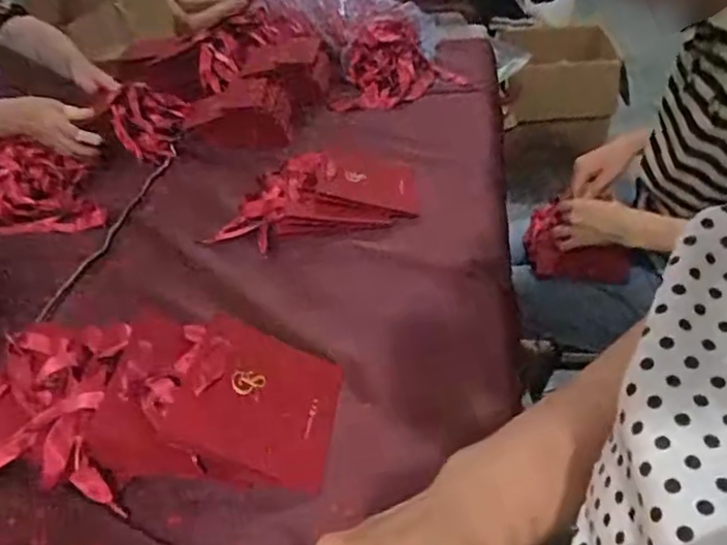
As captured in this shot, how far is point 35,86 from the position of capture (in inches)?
53.22

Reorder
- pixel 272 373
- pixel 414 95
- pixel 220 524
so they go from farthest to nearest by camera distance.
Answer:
pixel 414 95 → pixel 272 373 → pixel 220 524

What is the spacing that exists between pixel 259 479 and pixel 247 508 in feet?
0.081

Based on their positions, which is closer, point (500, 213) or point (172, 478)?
point (172, 478)

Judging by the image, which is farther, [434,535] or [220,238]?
[220,238]

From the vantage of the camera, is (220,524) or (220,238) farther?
(220,238)

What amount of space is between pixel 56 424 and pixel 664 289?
45.6 centimetres

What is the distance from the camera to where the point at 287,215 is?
815 mm

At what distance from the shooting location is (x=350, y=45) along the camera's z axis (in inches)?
49.78

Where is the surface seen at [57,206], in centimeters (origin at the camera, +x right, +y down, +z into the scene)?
(-46.0, -9.9, 92.5)

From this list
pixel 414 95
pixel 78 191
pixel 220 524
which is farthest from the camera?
pixel 414 95

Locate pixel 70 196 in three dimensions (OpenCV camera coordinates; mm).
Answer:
(-444, -115, 934)

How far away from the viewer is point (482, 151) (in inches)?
52.16

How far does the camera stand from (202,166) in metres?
0.993

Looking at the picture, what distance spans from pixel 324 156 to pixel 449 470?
2.280ft

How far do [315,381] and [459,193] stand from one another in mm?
456

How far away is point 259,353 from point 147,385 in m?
0.109

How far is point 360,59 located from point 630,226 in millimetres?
629

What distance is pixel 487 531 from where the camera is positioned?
0.240 meters

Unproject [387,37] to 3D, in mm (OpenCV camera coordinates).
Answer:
(49, -484, 1292)

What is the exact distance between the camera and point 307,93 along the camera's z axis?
115.2 centimetres

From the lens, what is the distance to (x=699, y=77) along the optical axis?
2.909 feet

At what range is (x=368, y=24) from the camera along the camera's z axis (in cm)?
129.6
